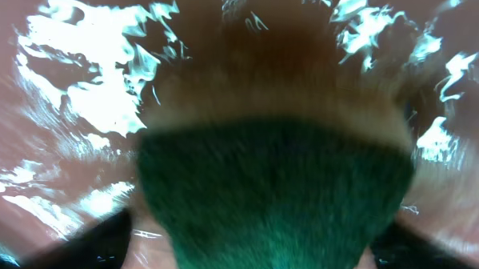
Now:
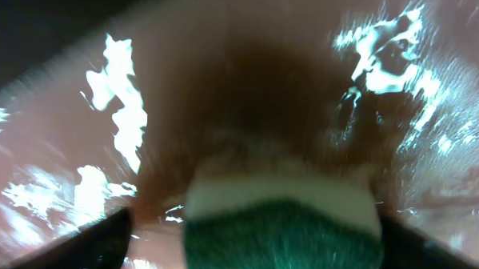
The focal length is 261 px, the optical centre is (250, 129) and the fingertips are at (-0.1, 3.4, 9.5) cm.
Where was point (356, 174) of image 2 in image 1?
[384, 88]
